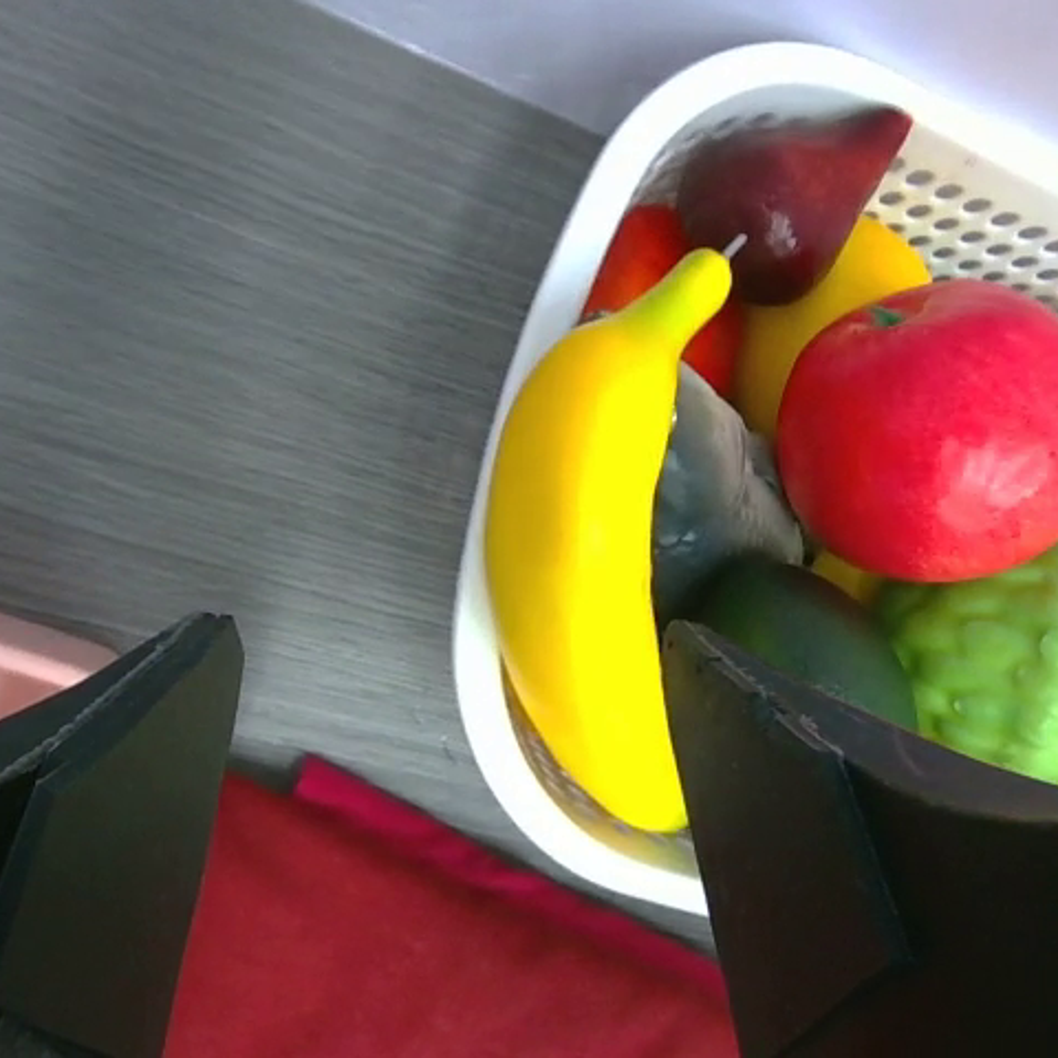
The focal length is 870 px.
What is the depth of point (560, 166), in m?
0.309
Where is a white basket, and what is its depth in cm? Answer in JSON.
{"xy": [997, 203], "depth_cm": 26.9}
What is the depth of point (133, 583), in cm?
27.6
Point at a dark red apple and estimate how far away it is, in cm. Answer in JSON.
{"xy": [942, 441], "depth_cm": 20.3}
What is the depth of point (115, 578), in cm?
27.5
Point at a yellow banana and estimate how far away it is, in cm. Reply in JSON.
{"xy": [585, 430], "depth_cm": 18.4}
